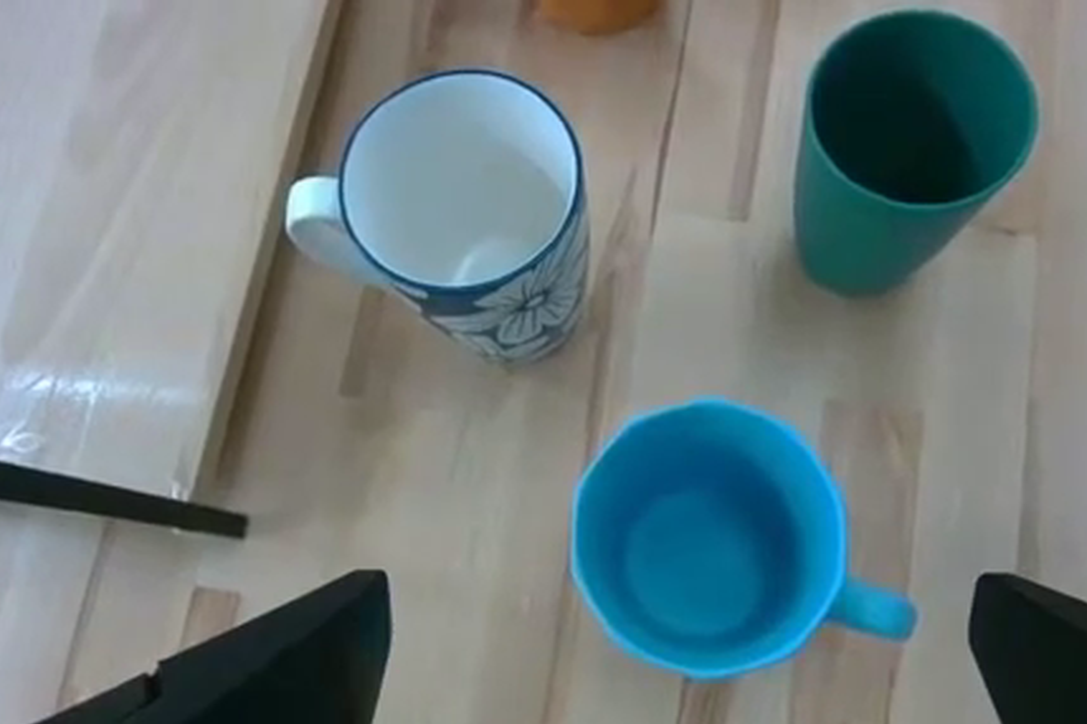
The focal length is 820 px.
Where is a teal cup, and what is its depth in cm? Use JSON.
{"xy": [921, 97], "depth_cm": 31.6}
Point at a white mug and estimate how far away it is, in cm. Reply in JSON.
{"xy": [442, 218], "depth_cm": 30.3}
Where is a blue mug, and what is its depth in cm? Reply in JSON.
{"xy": [708, 560], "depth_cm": 34.6}
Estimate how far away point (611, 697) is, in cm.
34.3
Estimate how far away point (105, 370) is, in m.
0.34
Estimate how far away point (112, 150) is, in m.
0.36
